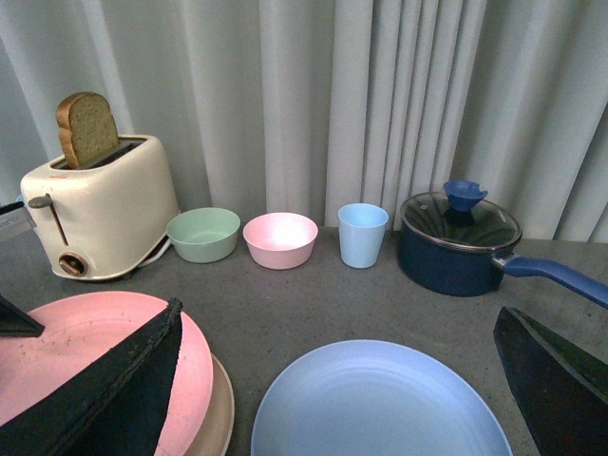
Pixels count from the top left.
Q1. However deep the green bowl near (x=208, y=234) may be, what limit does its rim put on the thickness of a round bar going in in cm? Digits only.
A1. 11

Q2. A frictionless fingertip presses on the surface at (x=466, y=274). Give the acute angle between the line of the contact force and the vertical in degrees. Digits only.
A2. 87

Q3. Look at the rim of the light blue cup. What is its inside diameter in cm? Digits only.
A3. 7

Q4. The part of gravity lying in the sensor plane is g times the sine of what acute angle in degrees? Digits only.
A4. 60

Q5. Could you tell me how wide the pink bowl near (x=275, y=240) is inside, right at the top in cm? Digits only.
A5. 11

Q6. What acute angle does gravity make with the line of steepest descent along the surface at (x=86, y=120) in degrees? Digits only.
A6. 3

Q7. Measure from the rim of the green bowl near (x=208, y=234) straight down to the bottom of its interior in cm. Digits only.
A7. 4

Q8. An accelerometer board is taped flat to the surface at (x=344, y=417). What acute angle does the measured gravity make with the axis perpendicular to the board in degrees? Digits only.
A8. 2

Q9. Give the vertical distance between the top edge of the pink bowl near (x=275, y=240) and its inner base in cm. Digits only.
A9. 4

